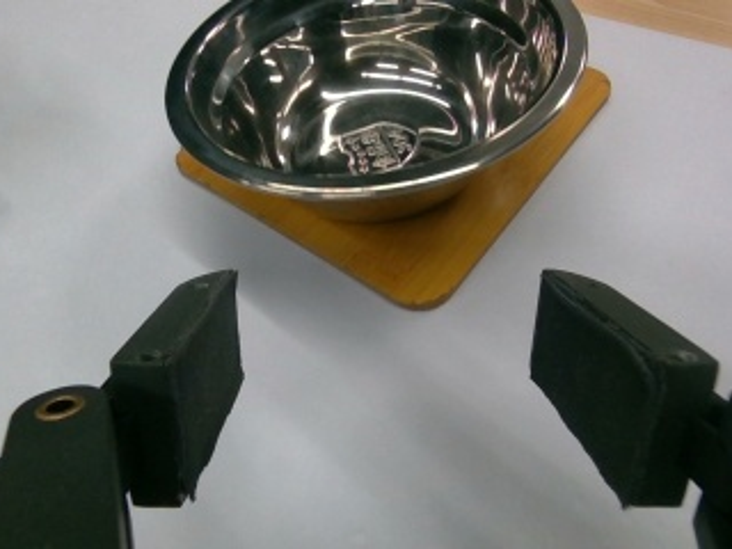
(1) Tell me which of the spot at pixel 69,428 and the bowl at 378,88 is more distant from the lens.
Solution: bowl at 378,88
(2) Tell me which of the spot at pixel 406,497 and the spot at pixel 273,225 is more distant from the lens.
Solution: spot at pixel 273,225
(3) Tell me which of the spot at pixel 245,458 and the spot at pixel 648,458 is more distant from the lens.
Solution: spot at pixel 245,458
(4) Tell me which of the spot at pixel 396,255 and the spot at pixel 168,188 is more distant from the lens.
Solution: spot at pixel 168,188
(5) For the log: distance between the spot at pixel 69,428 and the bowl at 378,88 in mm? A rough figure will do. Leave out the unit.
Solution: 188
